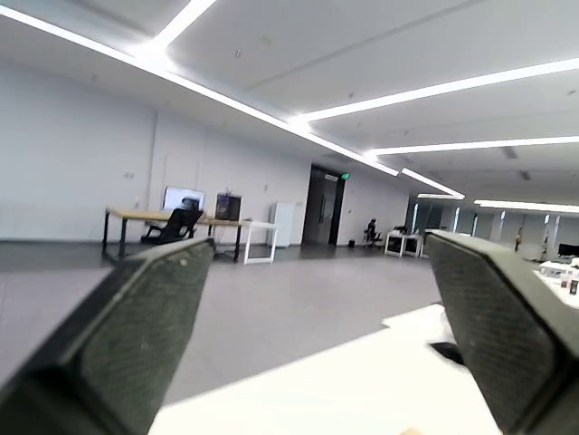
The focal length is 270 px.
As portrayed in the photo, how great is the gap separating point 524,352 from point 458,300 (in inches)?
0.88

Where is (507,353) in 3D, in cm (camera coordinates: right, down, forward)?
(4.5, 2.6, 5.9)

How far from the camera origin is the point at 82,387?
0.147 ft

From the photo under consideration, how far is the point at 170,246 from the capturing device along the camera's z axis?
72mm

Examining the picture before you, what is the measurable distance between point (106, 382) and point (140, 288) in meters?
0.02

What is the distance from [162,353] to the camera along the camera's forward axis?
6.4cm

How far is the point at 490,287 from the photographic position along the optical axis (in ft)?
0.21

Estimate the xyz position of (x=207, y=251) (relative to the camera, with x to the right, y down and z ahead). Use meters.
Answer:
(-0.030, 0.006, 0.089)

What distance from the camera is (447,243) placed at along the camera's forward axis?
8.0cm

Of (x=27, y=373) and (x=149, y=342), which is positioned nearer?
(x=27, y=373)

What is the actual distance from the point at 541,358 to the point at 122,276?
84 mm

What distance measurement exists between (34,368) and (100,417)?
0.02m

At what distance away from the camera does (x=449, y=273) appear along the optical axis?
8.0 cm

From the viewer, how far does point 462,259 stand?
7.3cm

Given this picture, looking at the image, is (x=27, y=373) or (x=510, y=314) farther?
(x=510, y=314)

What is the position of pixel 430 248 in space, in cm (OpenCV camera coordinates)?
(4.4, 0.6, 9.2)

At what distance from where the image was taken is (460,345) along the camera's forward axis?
7.7cm

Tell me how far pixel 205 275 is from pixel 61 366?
0.158 ft

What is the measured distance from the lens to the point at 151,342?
0.06m

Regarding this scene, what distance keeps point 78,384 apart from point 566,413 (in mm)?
85
